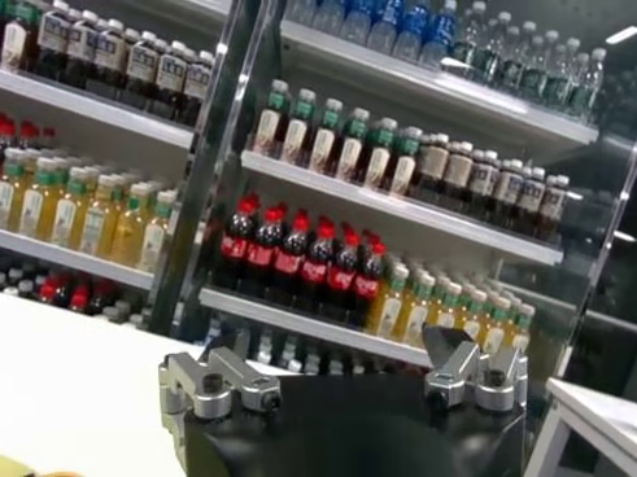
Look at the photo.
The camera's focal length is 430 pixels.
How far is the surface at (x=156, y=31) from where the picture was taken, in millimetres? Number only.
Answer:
1333
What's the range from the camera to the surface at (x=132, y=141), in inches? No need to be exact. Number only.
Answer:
53
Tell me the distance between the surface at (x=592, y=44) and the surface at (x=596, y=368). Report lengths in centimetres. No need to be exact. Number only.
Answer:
140
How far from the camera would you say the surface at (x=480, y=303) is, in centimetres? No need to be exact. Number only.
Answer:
113
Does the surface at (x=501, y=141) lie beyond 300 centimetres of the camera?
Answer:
Nope.
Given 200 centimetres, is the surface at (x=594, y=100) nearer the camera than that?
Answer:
Yep.
